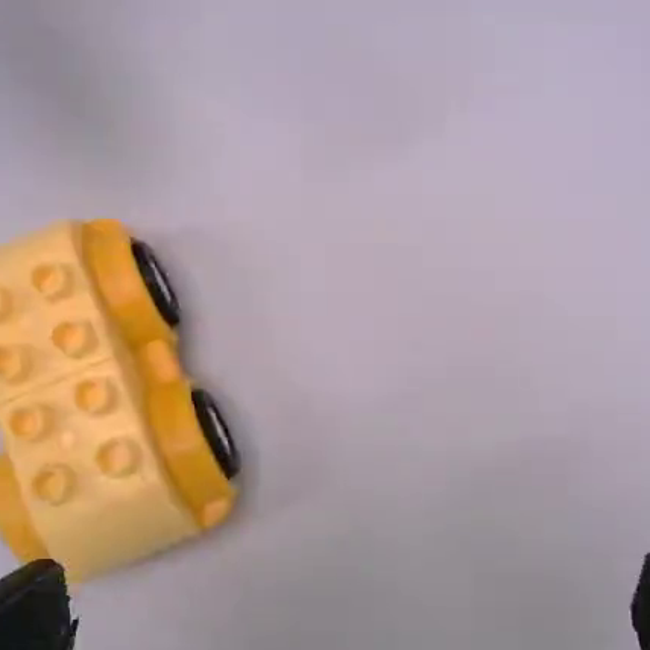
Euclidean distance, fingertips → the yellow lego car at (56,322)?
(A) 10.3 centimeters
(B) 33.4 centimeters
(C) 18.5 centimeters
A
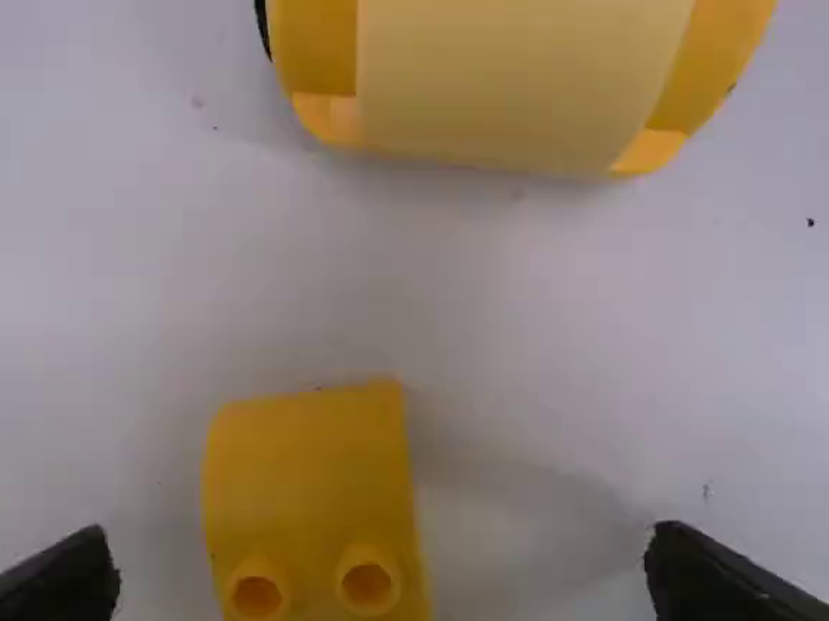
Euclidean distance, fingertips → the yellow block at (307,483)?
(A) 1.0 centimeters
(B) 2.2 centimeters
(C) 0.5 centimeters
B
